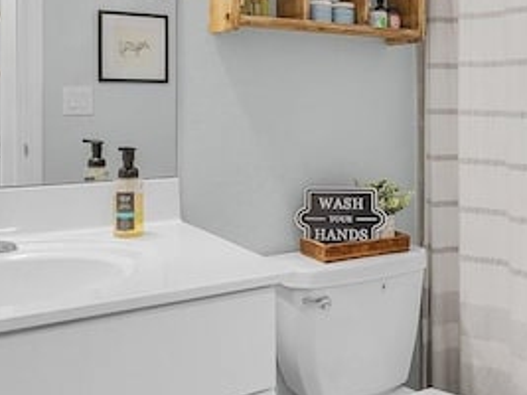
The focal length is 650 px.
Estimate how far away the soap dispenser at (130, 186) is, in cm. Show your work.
Edge pixels: (128, 145), (128, 237)
Real size ≈ 20.5 cm
Size in the image = 237 - 145 = 92 px
Distance from the camera = focal length × real size / size in the image = 650 × 20.5 / 92 = 144.8 cm
